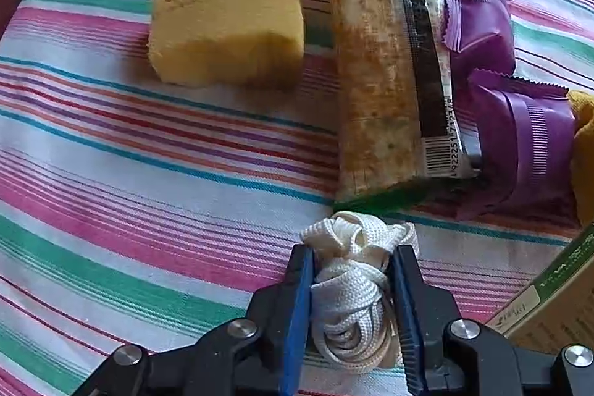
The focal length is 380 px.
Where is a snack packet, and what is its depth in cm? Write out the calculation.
Location: (399, 133)
Endpoints: (339, 88), (450, 77)
Size in the image = sqrt((450 - 339)**2 + (88 - 77)**2) = 112 px
True size ~ 4.1 cm
Depth = focal length * true size / size in the image = 380 * 4.1 / 112 = 13.9 cm
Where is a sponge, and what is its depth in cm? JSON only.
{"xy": [228, 21], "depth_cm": 13.4}
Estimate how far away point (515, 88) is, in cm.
13.6
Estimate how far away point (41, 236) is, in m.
0.12
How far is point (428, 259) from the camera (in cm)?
13.9
